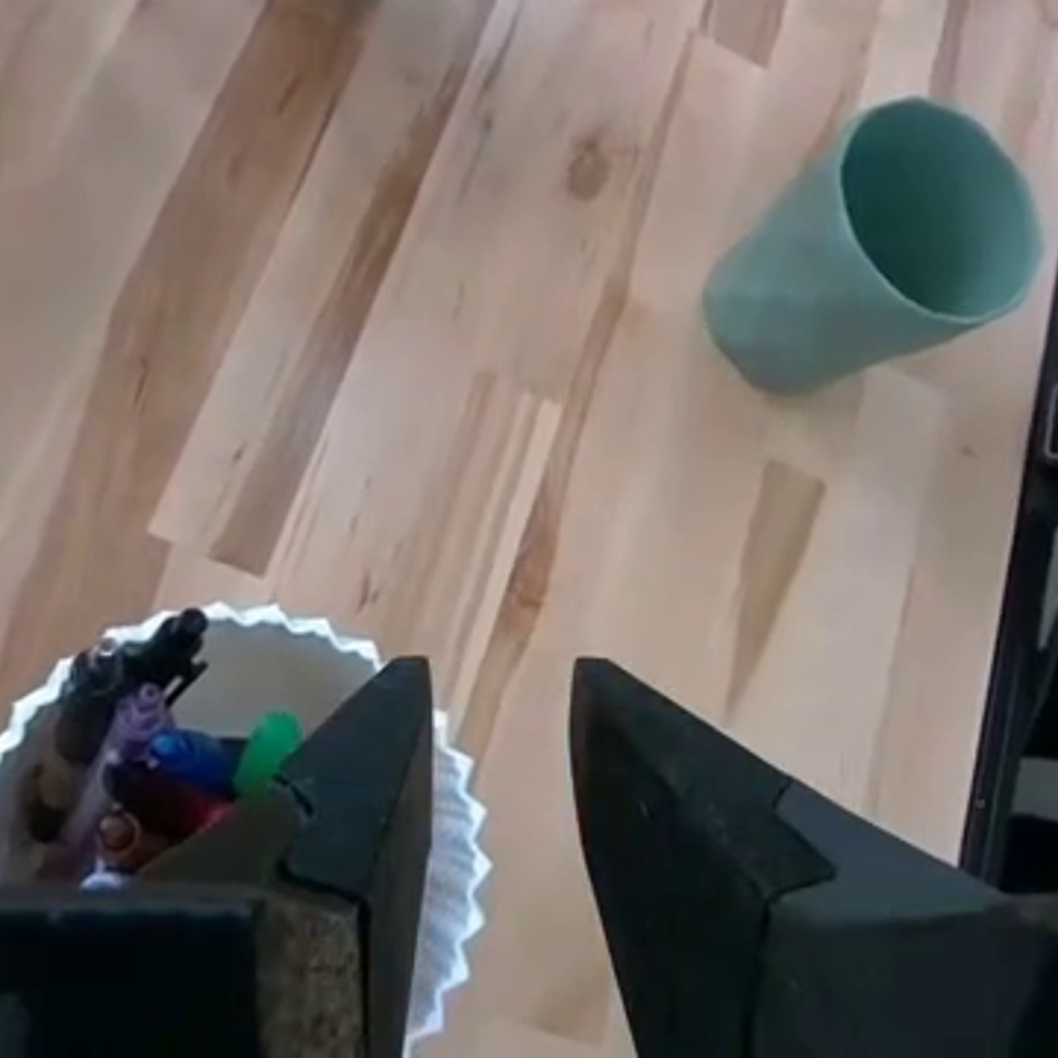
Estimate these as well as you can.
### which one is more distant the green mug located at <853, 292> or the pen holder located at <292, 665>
the green mug

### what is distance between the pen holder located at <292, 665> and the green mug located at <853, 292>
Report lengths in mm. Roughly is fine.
245 mm

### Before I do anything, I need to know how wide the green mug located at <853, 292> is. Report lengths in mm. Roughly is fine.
78 mm

